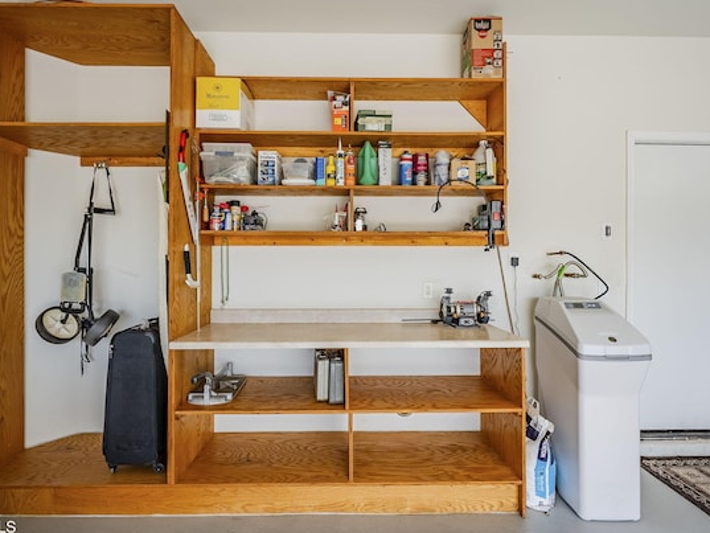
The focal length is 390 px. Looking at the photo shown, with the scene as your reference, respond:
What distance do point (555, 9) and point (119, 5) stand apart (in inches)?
95.0

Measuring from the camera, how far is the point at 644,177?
272 centimetres

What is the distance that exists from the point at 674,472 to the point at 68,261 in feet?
12.9

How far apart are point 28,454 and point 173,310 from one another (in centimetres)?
136

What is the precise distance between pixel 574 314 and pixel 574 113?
1.41 meters

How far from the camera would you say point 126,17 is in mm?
1981

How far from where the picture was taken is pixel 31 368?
2.31 meters

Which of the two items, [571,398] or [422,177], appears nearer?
[571,398]

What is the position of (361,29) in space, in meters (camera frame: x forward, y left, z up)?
(2.52, -0.04, 1.53)

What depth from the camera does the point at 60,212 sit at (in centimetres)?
238

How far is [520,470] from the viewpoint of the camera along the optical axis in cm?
193

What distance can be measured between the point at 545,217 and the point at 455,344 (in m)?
1.27

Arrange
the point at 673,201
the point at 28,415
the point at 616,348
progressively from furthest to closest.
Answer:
the point at 673,201
the point at 28,415
the point at 616,348

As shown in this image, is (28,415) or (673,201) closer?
(28,415)

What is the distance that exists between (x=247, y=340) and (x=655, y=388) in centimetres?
277

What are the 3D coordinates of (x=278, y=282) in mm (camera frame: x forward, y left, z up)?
(2512, 503, -105)

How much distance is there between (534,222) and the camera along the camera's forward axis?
2.60 metres

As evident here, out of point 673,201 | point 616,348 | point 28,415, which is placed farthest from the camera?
point 673,201

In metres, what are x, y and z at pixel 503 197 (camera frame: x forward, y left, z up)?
(2.34, -0.88, 0.41)

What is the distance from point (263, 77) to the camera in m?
2.23

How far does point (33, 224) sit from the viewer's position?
232cm

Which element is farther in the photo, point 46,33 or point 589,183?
point 589,183

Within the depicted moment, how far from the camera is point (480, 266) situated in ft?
8.42
